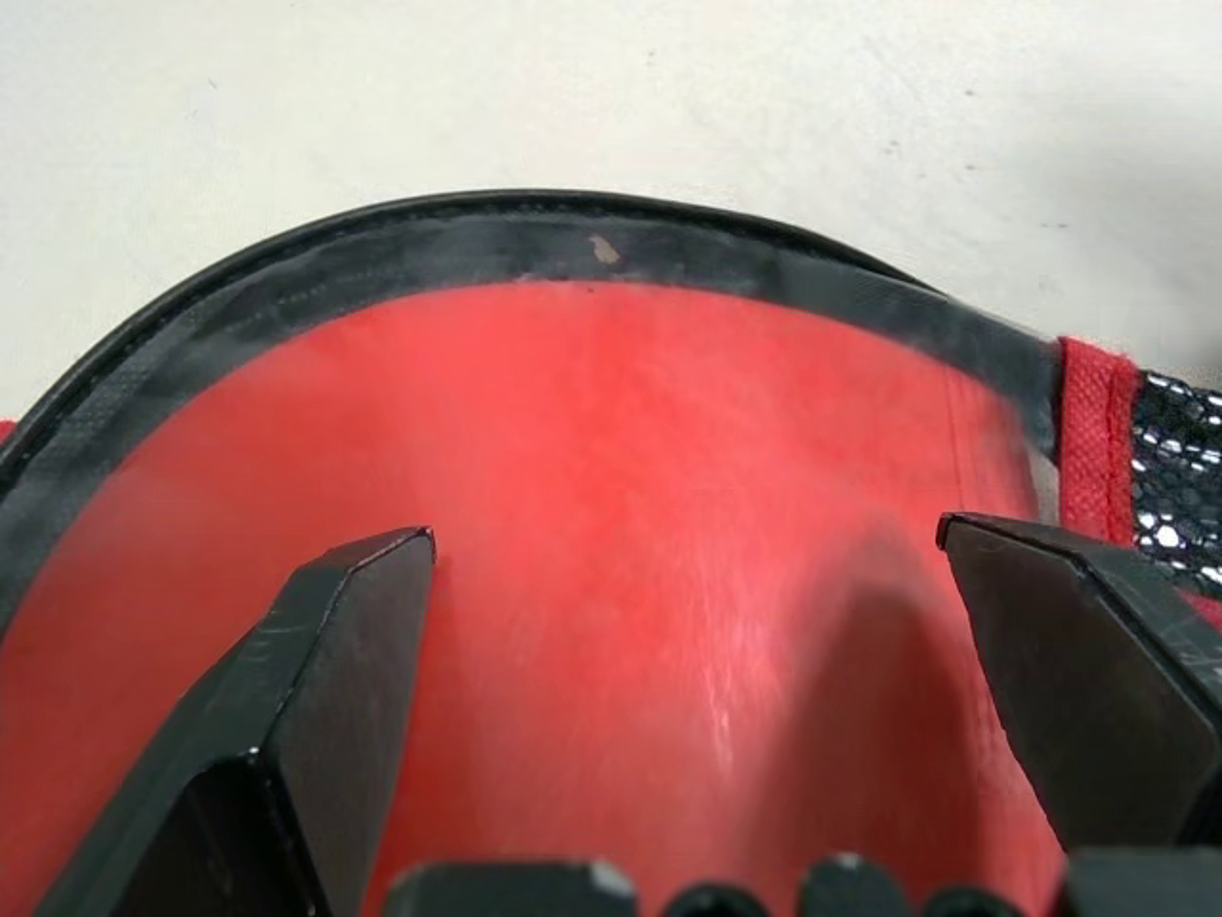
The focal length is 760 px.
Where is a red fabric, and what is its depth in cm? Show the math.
Position in the image: (1100, 381)
Edge pixels: (1060, 441), (1129, 442)
Size in pixels = √((1129 − 1060)² + (442 − 441)²) = 69 px
Real size ≈ 1.1 cm
Depth = focal length × real size ÷ size in pixels = 760 × 1.1 ÷ 69 = 12.1 cm
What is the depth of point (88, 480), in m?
0.107
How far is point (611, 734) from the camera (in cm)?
9.8
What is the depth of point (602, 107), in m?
0.186
